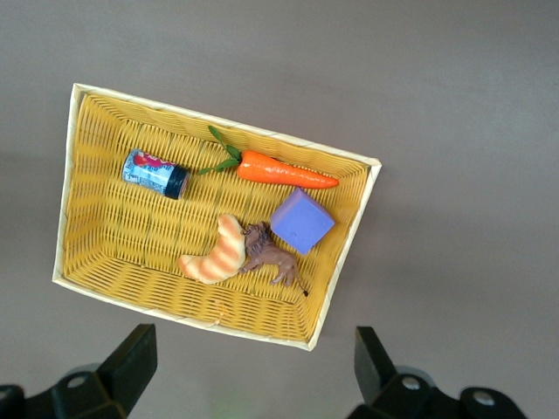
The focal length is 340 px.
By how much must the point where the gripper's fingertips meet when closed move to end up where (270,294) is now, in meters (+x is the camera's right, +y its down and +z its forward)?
(-0.007, 0.074, 0.375)

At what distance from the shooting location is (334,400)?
0.596 metres

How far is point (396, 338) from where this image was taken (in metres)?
0.563

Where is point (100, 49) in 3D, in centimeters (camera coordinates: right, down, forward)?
(-24.5, -21.9, 45.4)

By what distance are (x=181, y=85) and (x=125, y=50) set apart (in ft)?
0.284

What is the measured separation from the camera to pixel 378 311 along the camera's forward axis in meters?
0.550

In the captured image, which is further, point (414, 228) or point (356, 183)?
point (414, 228)

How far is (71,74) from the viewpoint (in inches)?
18.21

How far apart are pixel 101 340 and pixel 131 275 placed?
0.488 feet

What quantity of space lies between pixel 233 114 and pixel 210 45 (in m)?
0.094

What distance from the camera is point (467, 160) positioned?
0.489 meters

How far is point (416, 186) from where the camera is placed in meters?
0.499

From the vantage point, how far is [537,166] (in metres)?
0.492

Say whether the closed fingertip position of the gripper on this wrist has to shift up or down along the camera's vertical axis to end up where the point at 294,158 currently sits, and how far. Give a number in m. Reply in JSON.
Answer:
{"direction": "up", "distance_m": 0.132}

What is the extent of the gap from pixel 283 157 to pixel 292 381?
388mm

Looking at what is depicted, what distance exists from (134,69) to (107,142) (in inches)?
4.24

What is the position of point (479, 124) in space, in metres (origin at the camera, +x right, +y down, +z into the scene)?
(0.282, -0.123, 0.477)

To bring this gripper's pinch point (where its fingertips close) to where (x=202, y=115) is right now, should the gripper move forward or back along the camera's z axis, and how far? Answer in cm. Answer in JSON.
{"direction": "forward", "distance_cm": 24.9}

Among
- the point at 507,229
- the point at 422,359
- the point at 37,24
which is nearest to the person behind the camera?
the point at 37,24

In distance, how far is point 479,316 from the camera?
0.552 m

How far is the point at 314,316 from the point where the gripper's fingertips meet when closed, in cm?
34.5

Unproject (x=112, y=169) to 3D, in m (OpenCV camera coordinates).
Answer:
(-0.246, -0.060, 0.489)

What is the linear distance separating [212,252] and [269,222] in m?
0.095

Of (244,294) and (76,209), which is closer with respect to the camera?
(76,209)

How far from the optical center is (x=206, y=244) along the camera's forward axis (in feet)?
1.704

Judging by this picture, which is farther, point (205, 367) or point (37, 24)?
point (205, 367)

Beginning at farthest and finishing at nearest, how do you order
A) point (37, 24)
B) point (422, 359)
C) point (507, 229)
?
point (422, 359) → point (507, 229) → point (37, 24)
